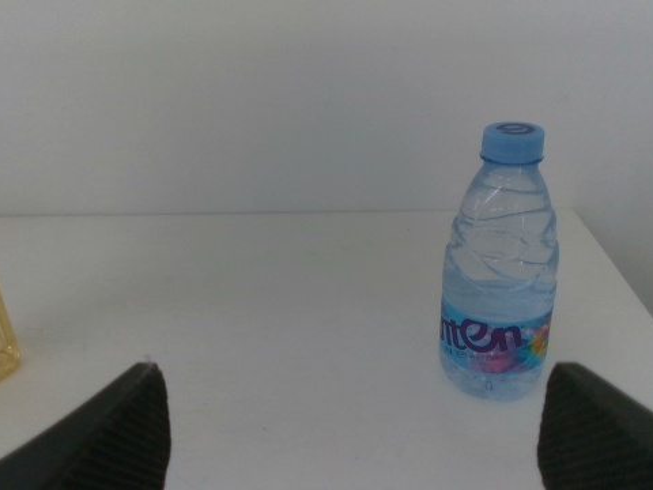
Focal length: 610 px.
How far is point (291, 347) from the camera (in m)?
0.43
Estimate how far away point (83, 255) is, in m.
0.57
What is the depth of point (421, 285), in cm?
51.1
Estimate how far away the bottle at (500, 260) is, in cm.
36.2
